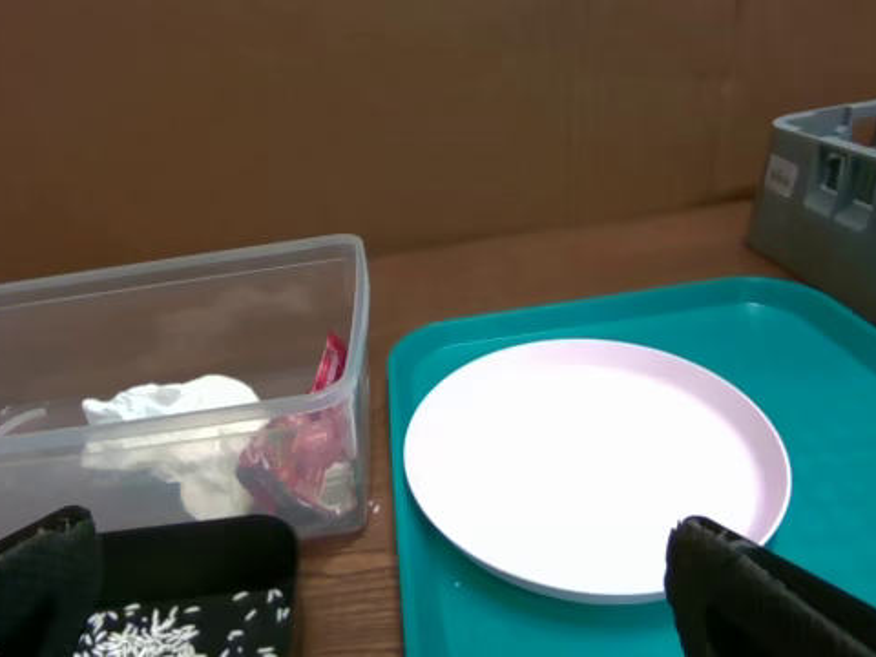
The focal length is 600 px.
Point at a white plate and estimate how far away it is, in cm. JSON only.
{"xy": [586, 438], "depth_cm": 33.2}
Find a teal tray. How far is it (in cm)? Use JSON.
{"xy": [865, 409], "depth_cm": 32.5}
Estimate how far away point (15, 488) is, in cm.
27.0
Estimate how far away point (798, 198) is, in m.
0.454
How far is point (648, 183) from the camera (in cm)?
58.6
